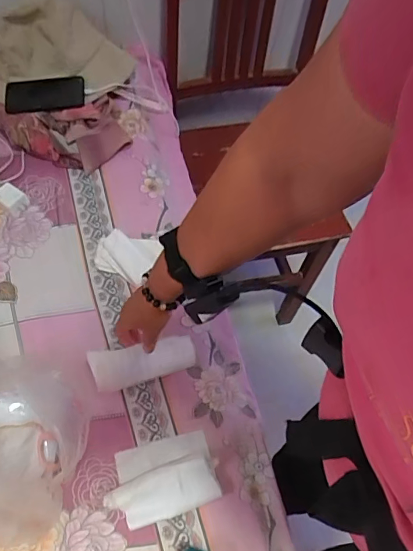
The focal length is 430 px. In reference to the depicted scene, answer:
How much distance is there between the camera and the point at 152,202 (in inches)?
35.73

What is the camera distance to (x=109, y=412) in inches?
25.89

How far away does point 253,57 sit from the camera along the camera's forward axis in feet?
3.801

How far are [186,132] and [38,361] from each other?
0.799m

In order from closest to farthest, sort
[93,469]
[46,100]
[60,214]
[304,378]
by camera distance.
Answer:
[93,469], [60,214], [46,100], [304,378]

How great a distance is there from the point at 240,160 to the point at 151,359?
35.4 cm

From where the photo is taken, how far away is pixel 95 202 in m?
0.915

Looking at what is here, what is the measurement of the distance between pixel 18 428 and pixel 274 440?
2.974 ft

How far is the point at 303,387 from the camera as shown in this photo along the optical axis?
4.418 feet

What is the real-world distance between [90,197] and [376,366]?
78.3 centimetres

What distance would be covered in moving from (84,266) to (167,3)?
0.535 metres

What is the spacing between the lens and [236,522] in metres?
0.580

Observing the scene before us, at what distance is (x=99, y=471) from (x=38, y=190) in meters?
0.599

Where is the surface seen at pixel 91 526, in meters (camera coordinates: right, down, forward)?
(-0.170, 0.373, 0.552)

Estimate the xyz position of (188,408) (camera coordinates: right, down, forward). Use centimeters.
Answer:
(-3.0, 21.8, 67.0)

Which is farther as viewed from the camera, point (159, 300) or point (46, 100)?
point (46, 100)

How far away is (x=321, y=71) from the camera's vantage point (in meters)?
0.328

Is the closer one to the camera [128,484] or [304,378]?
[128,484]

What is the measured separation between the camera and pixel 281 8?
1.104 meters

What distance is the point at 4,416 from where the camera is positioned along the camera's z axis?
59.4 cm

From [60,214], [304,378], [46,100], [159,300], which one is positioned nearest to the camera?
[159,300]

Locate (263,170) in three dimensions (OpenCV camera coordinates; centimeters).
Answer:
(4.0, -7.5, 38.6)
